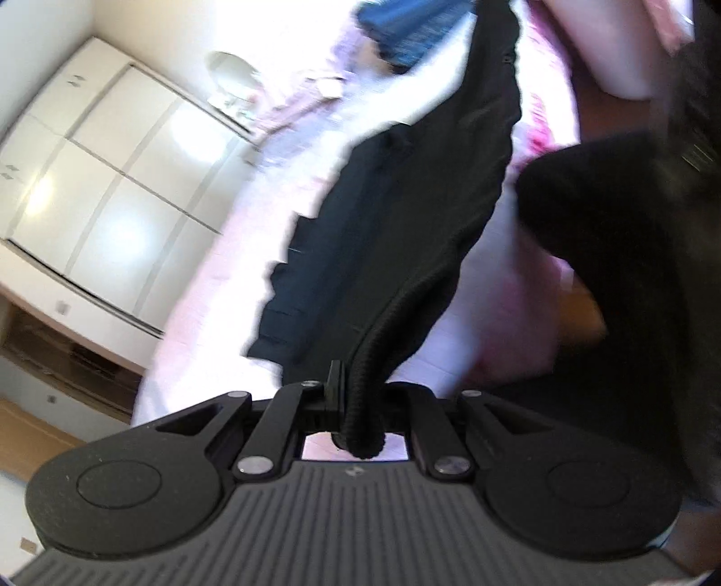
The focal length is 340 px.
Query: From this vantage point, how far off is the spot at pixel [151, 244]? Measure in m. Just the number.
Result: 1.97
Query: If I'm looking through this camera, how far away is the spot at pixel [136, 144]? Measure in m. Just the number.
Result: 1.87
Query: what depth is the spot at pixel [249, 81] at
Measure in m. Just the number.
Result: 1.93
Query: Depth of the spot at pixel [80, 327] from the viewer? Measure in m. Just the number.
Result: 1.61
